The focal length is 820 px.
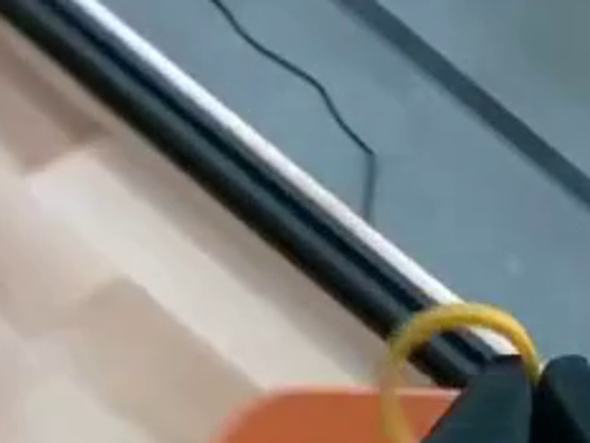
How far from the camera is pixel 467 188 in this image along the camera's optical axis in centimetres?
158.5

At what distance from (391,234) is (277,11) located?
1.817 feet

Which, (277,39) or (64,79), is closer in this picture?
(64,79)

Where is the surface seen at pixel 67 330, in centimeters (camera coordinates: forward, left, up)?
(32.4, 8.1, -4.0)

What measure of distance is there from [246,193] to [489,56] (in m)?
1.571

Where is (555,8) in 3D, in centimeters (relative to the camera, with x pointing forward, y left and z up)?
(198.6, -64.5, 53.1)

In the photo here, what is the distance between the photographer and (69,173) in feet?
1.189

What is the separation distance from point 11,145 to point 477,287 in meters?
1.190

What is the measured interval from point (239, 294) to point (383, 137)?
1289mm

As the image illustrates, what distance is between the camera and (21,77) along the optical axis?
1.262 feet

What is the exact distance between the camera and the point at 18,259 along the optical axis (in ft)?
1.101

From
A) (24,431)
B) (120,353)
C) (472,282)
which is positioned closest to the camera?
(24,431)

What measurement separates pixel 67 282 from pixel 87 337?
2.5 cm

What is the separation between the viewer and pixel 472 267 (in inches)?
58.34

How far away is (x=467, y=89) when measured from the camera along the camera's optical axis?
174.4 cm

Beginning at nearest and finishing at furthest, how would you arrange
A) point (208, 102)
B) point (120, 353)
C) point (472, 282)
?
point (120, 353), point (208, 102), point (472, 282)

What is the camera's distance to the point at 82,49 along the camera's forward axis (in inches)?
15.04

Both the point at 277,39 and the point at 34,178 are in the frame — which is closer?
the point at 34,178

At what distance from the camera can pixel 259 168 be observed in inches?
14.27

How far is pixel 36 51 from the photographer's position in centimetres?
39.3

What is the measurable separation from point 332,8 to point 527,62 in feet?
1.493

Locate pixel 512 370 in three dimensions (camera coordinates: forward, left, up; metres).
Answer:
(0.096, -0.026, -0.018)

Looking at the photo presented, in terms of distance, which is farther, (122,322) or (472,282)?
(472,282)
